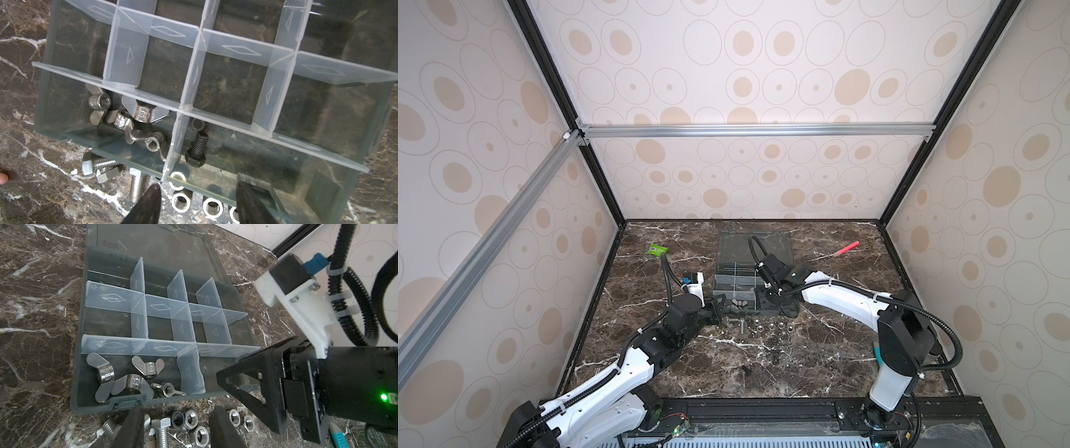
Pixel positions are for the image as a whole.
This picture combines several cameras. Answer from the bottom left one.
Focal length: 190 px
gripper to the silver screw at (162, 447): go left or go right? For the silver screw at (162, 447), it's left.
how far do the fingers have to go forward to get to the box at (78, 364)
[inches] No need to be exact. About 3 in.
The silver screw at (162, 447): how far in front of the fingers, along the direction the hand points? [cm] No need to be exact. I'd say 7 cm.
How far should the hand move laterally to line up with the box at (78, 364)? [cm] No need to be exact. Something like 10 cm left.
